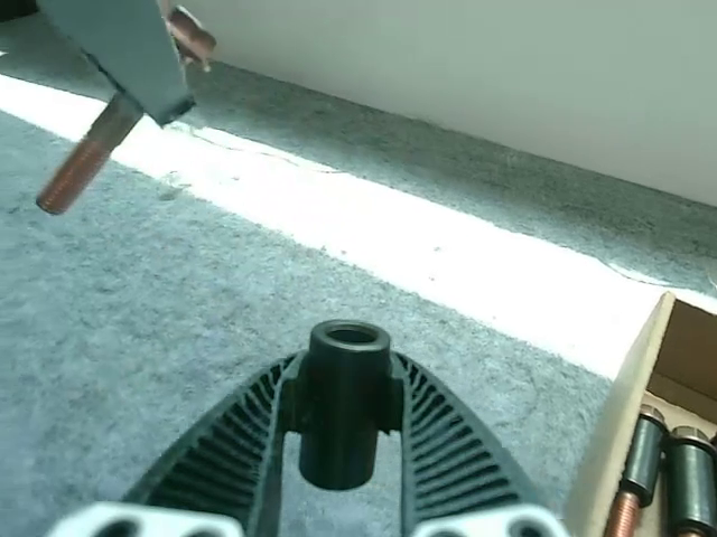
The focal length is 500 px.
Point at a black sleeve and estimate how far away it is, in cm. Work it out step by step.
Pixel: (345, 415)
Edges: (344, 320), (344, 490)
Size in pixels = 490 − 320 = 170 px
Real size ≈ 4.1 cm
Depth = focal length × real size ÷ size in pixels = 500 × 4.1 ÷ 170 = 12.1 cm
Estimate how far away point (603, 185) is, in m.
0.423
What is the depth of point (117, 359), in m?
0.249
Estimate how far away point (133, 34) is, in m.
0.112
